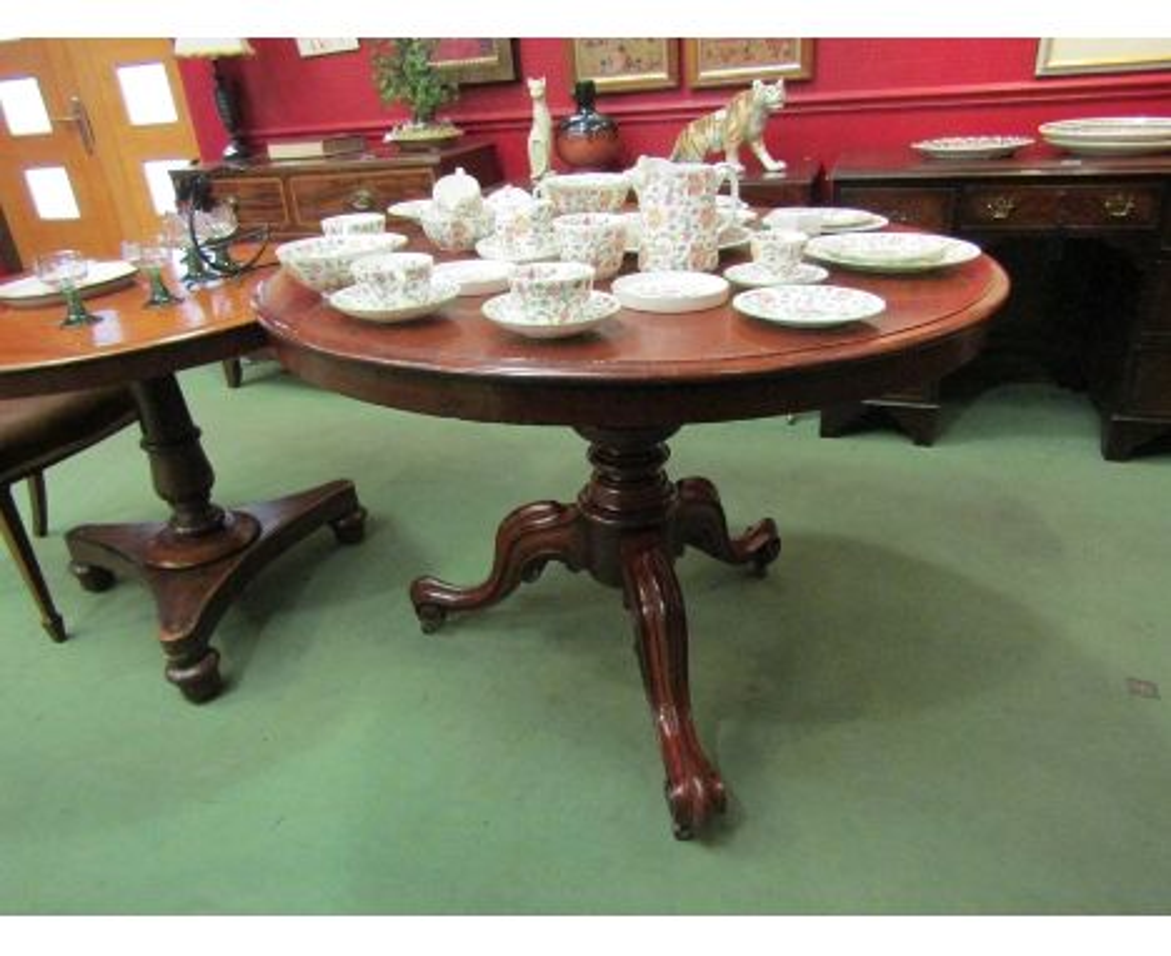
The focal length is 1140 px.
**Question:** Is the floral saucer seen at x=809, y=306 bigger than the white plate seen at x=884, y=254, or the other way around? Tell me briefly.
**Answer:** The white plate, I'd say.

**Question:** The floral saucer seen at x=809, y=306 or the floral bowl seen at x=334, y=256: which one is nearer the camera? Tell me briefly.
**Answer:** The floral saucer, I think.

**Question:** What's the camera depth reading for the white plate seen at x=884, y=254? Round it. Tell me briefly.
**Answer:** Looks like 1.5 m.

